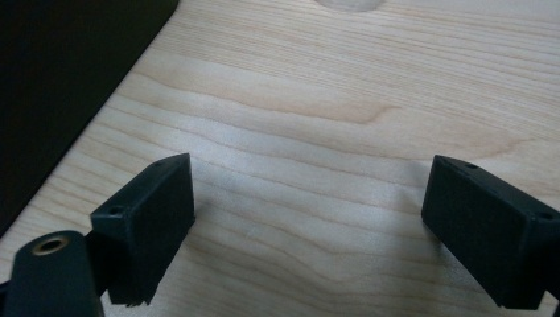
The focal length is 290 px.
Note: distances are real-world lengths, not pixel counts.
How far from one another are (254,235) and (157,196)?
40 mm

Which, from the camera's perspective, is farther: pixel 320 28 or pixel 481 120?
pixel 320 28

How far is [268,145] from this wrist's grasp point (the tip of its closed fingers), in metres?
0.017

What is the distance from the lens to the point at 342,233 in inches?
3.85

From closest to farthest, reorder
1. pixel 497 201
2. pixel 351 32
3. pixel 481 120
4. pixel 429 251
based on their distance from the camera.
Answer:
pixel 497 201 → pixel 429 251 → pixel 481 120 → pixel 351 32

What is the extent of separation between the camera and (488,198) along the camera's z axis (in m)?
0.065

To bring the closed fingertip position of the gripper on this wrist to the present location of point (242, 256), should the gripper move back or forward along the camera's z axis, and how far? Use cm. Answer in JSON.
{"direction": "back", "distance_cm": 1.8}

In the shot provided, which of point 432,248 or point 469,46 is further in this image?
point 469,46

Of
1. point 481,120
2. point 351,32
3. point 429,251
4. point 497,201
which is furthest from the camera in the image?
point 351,32

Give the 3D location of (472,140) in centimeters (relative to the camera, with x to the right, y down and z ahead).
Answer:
(7.7, -0.7, 11.4)

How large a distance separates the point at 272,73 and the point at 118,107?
69 mm

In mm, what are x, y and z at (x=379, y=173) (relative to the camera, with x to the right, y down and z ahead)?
(38, 6, 108)

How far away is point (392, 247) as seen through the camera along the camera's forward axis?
0.096 meters

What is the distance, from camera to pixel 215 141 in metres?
0.114

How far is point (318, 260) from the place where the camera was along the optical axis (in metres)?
0.094

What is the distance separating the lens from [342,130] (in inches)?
4.59

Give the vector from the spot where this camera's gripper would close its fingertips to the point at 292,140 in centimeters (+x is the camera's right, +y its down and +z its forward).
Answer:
(-0.4, -1.4, 0.2)

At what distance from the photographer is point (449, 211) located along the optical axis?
0.078 meters

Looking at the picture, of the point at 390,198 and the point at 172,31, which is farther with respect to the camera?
the point at 172,31

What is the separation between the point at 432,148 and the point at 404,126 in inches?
0.54

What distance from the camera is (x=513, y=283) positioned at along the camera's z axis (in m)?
0.060

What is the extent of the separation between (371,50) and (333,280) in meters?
0.105

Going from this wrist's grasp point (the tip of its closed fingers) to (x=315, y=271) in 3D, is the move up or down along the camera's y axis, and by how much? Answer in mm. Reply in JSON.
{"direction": "down", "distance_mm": 30}

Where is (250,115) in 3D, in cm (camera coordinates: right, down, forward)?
(-1.2, -1.8, 12.0)

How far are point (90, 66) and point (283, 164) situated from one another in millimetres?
84

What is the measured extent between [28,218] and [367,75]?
0.472ft

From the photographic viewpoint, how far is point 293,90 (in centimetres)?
12.6
